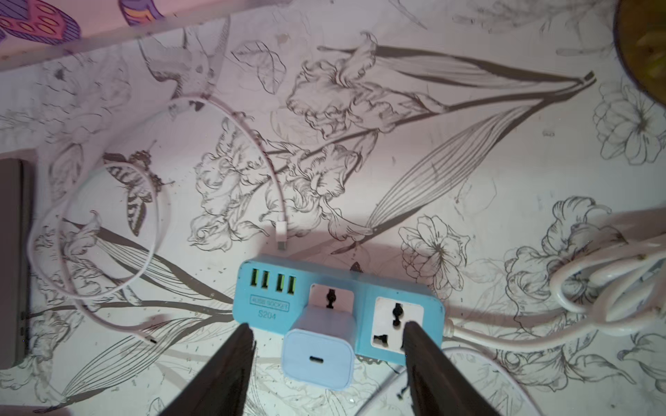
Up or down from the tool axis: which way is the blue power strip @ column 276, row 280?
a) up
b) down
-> b
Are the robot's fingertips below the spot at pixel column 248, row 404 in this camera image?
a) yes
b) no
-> b
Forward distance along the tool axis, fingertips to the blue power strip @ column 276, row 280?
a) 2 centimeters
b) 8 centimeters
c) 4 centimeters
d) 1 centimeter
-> b
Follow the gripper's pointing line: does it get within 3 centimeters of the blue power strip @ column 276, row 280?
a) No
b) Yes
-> a
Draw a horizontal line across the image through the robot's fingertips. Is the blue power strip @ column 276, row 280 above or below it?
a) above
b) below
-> a
